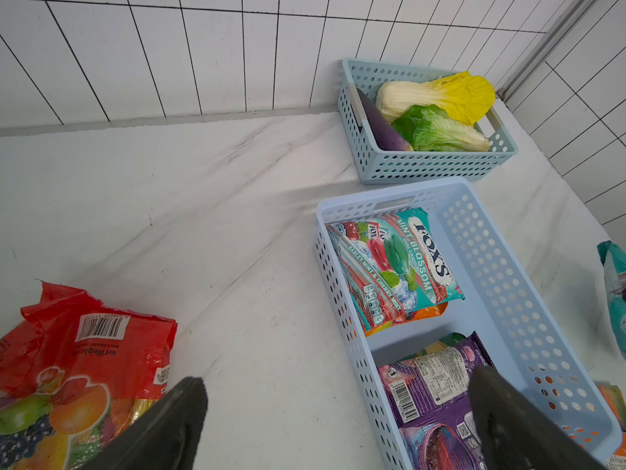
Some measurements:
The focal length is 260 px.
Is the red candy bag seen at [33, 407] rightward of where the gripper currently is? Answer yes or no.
No
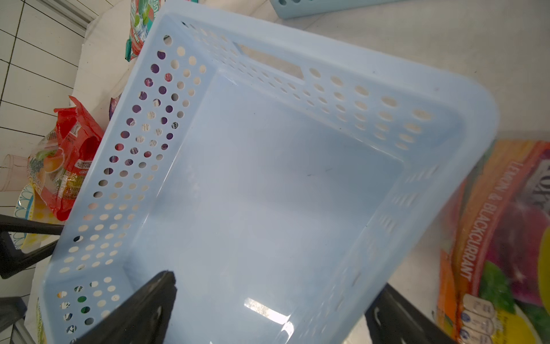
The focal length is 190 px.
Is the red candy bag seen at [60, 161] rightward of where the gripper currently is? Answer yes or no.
No
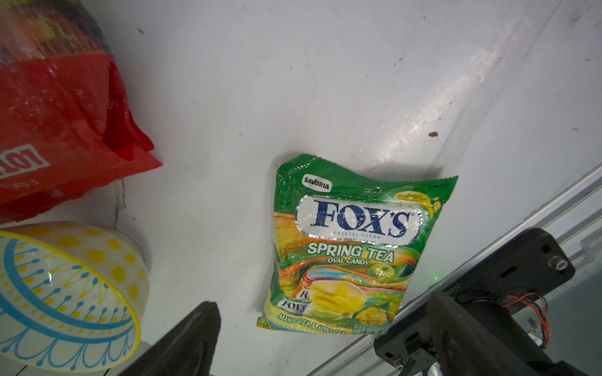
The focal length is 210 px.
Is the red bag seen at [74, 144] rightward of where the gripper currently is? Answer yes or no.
No
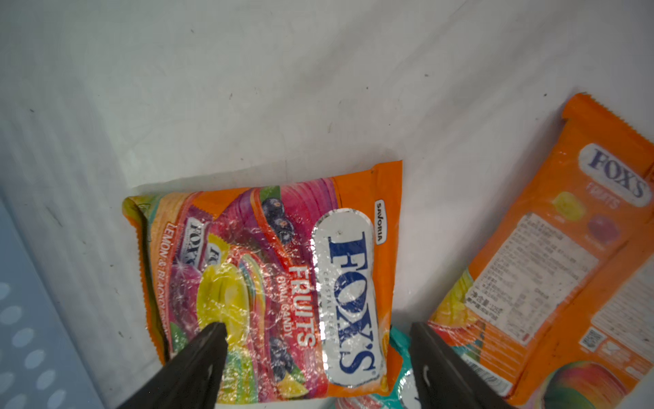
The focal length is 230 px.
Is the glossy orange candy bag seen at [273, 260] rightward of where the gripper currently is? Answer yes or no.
No
